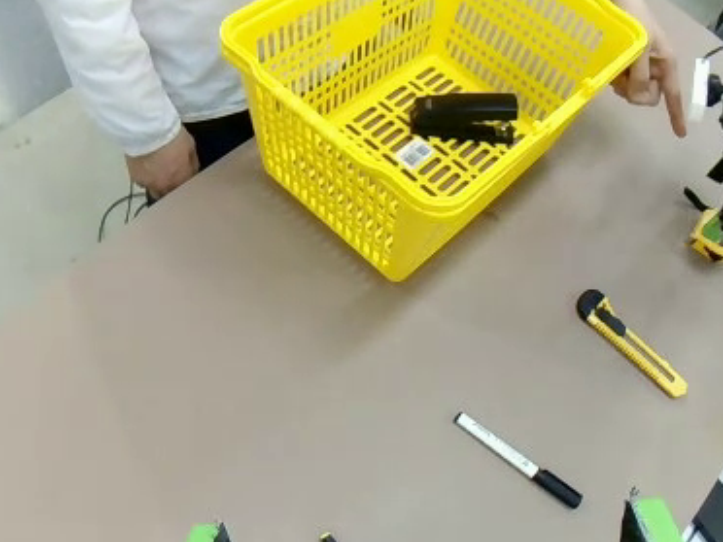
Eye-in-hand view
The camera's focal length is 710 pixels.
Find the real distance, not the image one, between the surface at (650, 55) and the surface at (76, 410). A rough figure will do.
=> I'd say 68 cm.
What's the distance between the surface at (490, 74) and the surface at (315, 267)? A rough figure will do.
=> Estimated: 32 cm.
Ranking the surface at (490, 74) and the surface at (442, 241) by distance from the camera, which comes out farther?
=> The more distant is the surface at (490, 74).
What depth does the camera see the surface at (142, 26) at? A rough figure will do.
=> The surface at (142, 26) sits about 67 cm away.
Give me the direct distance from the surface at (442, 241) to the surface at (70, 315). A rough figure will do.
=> approx 35 cm
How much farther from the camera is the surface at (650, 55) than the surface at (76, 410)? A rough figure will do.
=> The gap is 13 cm.
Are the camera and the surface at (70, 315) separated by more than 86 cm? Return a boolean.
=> False
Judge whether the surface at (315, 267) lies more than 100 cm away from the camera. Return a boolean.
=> False
